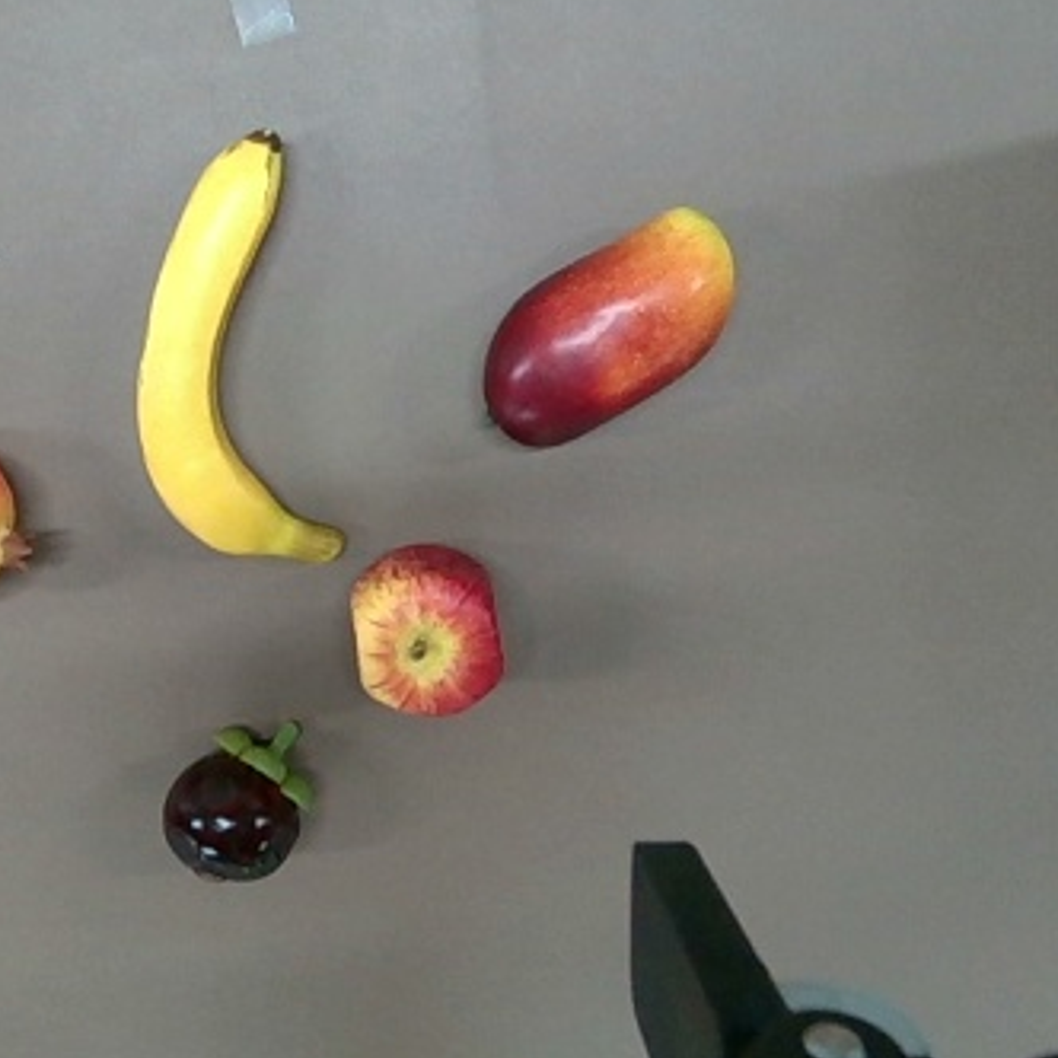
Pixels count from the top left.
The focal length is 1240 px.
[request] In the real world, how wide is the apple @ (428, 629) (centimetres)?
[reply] 6.1 cm
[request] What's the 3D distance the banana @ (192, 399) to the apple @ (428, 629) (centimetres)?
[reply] 13.8 cm
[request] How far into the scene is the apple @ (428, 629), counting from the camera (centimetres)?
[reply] 50.7 cm
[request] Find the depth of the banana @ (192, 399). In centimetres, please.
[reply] 52.4 cm
